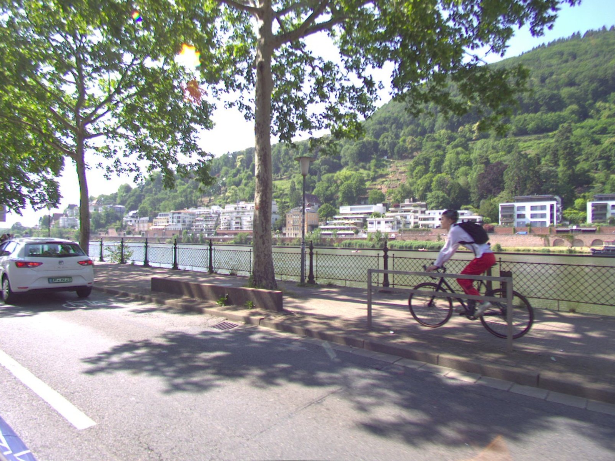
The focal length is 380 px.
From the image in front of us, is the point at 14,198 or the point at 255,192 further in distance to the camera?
the point at 14,198

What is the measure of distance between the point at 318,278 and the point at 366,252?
1.88 metres

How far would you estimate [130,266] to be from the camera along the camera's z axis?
1620cm

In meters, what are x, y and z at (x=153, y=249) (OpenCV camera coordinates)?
(-7.19, 0.86, 17.73)

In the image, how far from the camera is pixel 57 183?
3682 cm

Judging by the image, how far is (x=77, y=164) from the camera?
20.0 meters

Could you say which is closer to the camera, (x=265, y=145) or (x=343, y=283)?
(x=265, y=145)

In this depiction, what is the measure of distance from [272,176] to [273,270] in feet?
7.55

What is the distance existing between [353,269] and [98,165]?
1589 cm

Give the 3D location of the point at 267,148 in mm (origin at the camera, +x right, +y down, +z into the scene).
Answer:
(-1011, -2001, 9589)

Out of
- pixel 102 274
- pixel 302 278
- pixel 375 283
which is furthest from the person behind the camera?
pixel 302 278

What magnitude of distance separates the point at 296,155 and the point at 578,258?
24.0 ft

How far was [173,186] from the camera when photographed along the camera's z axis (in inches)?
795

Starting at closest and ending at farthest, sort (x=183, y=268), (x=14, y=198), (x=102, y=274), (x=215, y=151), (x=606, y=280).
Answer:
1. (x=606, y=280)
2. (x=102, y=274)
3. (x=183, y=268)
4. (x=215, y=151)
5. (x=14, y=198)

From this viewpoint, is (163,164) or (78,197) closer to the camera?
(78,197)

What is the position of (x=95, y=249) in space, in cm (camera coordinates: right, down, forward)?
(-493, 44, 875)

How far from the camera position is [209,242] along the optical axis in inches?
580

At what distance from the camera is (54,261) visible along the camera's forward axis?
786cm

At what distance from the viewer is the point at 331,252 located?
11.1 meters

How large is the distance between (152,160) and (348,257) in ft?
42.9

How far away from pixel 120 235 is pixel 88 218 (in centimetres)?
200

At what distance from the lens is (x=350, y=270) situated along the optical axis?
1065 centimetres

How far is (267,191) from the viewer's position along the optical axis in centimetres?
952
